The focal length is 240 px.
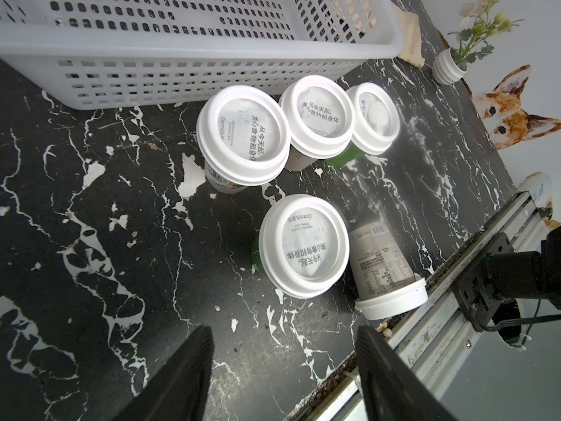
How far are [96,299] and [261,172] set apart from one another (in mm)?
146

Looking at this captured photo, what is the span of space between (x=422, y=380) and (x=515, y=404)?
187mm

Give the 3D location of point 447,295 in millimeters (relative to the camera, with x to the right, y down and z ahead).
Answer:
(239, 113, 331)

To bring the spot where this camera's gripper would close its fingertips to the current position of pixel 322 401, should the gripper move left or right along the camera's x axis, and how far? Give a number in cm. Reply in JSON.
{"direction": "right", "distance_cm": 3.8}

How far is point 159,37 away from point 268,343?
8.90 inches

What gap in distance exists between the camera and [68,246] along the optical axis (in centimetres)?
17.4

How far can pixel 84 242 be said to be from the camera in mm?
179

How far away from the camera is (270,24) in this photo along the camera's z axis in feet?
1.00

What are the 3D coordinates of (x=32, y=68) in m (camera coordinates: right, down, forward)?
(-0.139, -0.075, 0.134)

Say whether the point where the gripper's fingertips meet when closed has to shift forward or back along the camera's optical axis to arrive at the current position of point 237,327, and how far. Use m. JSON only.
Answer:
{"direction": "forward", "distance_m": 0.112}

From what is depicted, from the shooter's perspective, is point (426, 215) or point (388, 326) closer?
point (388, 326)

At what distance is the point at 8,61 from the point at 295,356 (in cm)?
27.5

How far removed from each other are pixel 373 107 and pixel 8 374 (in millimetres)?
345

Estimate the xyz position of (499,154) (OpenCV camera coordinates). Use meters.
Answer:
(0.529, -0.126, 0.551)

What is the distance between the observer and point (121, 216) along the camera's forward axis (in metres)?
0.19

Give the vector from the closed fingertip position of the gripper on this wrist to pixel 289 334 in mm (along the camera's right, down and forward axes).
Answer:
(6, 62, 129)

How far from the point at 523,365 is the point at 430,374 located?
0.21 metres

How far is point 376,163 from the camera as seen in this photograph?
335mm

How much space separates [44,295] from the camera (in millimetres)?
163

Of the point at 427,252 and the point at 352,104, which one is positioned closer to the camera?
the point at 352,104

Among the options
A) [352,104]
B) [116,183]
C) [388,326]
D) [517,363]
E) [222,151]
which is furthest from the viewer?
[517,363]

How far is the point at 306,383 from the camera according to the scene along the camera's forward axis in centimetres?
22.2

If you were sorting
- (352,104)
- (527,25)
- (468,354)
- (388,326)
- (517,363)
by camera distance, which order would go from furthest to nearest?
(527,25) → (517,363) → (468,354) → (388,326) → (352,104)

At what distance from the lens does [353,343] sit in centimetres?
25.1

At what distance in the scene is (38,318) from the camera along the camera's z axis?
6.29 inches

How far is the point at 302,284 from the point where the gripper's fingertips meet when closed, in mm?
66

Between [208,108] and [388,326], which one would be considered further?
[388,326]
